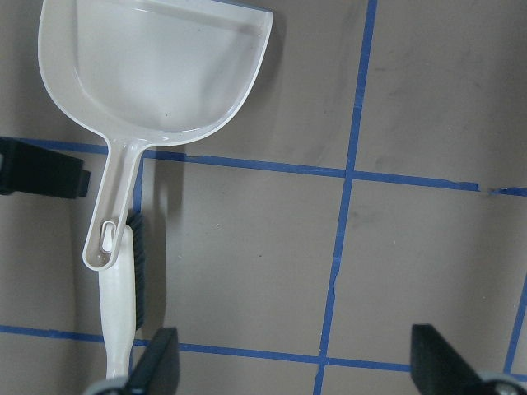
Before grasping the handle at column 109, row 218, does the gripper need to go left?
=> Yes.
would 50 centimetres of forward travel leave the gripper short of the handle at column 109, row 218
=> No.
